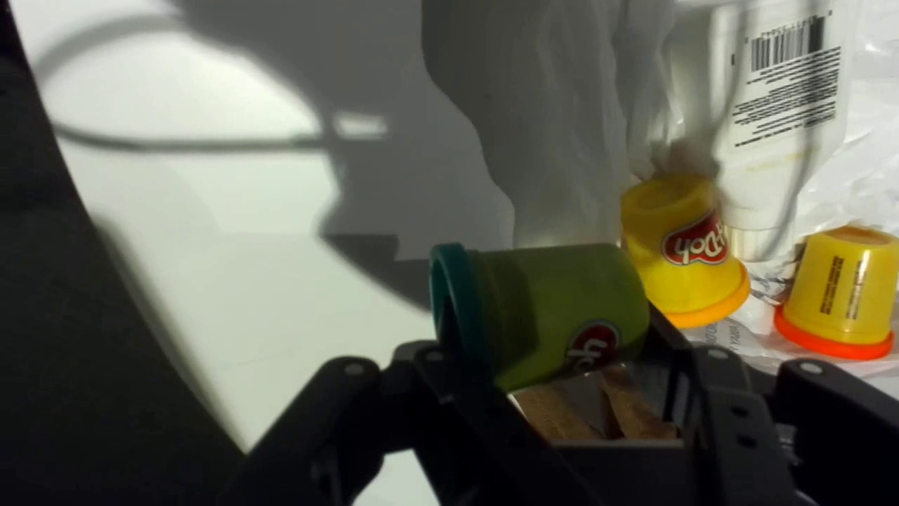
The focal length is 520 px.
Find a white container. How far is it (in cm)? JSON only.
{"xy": [786, 133], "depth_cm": 20.2}
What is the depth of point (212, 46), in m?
0.189
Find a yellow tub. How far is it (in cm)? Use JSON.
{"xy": [838, 295], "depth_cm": 24.1}
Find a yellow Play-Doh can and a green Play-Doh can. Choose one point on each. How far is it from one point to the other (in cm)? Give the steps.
Yellow Play-Doh can: at (674, 260), depth ≈ 21.8 cm
Green Play-Doh can: at (562, 298), depth ≈ 13.5 cm
Gap across the image ≈ 6.6 cm
Depth gap = 21.8 - 13.5 = 8.3 cm
Straight-line distance = sqrt(gap across the image^2 + depth gap^2) = sqrt(6.6^2 + 8.3^2) = 10.6 cm
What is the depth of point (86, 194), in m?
0.208
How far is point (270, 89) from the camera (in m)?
0.200
